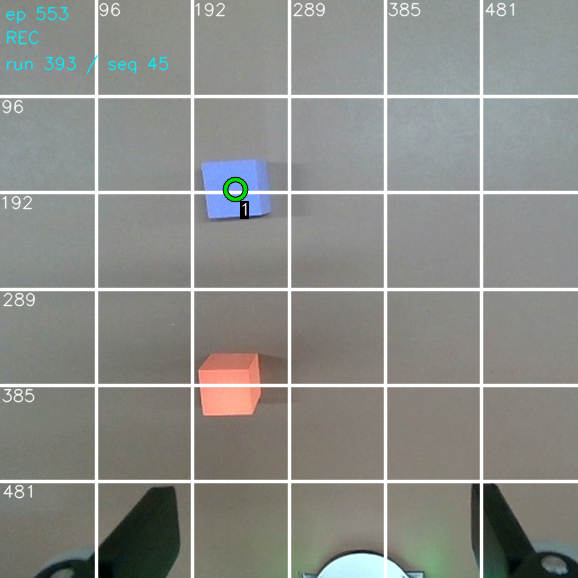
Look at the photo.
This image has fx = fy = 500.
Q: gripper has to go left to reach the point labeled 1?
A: Yes
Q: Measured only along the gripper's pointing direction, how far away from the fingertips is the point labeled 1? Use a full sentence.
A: For the fingertips to be even with the point labeled 1, the arm must advance 40.2 centimeters.
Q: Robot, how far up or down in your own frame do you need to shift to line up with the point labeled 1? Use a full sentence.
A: Measured in the wrist cam image, the point labeled 1's vertical distance from the end effector's aim line is 14.8 centimeters up.
